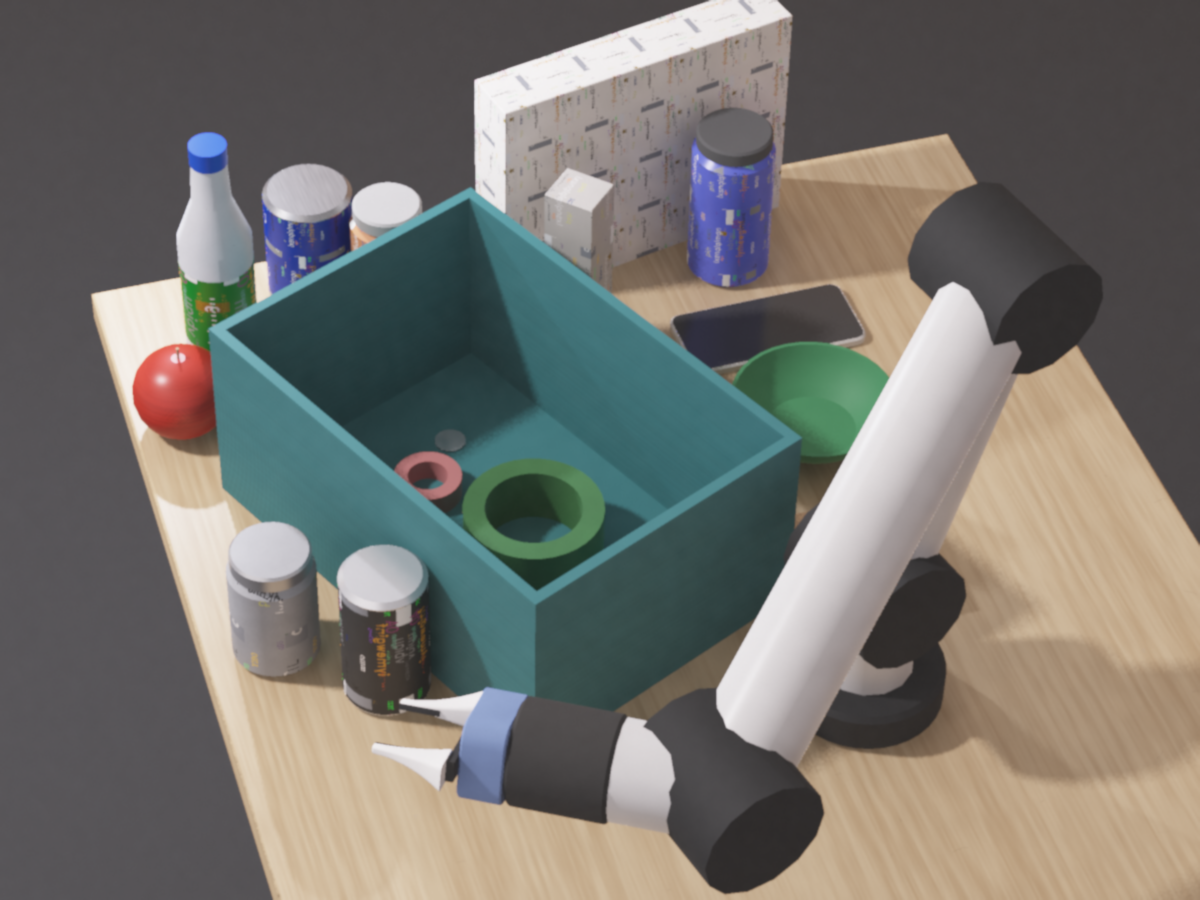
Roughly how far is the can @ (384, 628) from the bowl @ (815, 394) in the actual scene?

approx. 0.50 m

How much extra depth does the phone @ (767, 326) have over the can @ (384, 628)?

approx. 0.38 m

Can you tell how far the bowl @ (815, 394) is from the camera?

approx. 2.76 m

